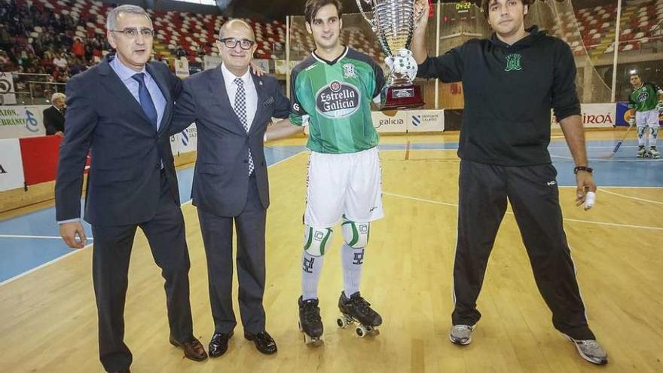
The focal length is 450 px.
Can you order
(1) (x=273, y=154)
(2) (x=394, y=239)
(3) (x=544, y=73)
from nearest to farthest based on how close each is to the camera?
(3) (x=544, y=73), (2) (x=394, y=239), (1) (x=273, y=154)

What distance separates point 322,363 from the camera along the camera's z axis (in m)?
2.41

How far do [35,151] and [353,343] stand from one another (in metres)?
6.31

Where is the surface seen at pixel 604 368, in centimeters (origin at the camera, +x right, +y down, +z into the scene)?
(137, 91, 227)

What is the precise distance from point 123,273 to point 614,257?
12.6 feet

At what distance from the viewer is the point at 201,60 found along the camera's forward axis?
1788cm

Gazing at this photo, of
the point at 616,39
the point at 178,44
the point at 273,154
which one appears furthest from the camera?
the point at 178,44

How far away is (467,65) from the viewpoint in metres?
2.39

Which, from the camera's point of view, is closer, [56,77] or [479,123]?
[479,123]

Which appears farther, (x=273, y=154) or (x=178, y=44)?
(x=178, y=44)

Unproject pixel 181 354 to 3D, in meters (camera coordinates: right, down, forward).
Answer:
(-0.84, 0.95, 2.56)

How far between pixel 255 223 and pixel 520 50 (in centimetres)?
164

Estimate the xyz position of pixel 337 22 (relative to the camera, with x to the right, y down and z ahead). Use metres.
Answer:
(0.03, -0.82, 2.27)

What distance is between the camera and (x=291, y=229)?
509 cm

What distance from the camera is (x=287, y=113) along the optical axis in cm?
264

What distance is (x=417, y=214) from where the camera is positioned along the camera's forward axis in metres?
5.61

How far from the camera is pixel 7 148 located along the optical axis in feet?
20.6

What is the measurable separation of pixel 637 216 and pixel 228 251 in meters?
4.82

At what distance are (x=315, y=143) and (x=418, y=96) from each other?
1.95 feet

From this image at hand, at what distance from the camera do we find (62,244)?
474cm

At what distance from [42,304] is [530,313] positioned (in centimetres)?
339

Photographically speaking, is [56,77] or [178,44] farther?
[178,44]

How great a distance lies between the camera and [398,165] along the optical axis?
968 cm
